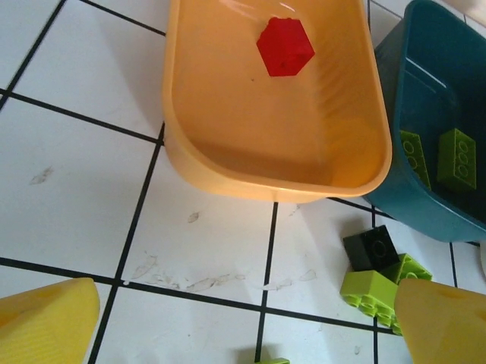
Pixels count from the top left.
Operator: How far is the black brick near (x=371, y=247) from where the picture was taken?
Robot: approximately 233 mm
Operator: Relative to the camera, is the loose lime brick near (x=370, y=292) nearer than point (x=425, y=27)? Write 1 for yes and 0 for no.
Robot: 1
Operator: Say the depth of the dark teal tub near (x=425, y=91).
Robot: approximately 367 mm
